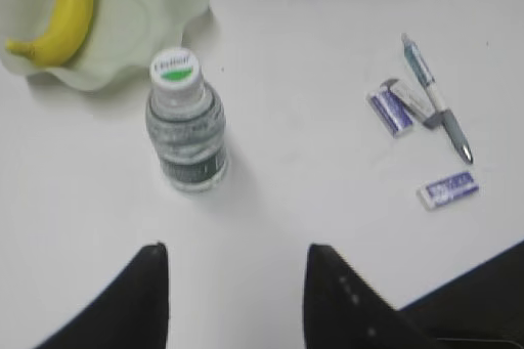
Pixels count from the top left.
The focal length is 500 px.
Question: If a robot misplaced the eraser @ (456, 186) onto the bottle @ (186, 122)'s location, which direction in the image fixes it, right or left?
Answer: right

Question: Which way in the image should the bottle @ (186, 122) be dragged so it ends up nearer the eraser, left or right?
Answer: right

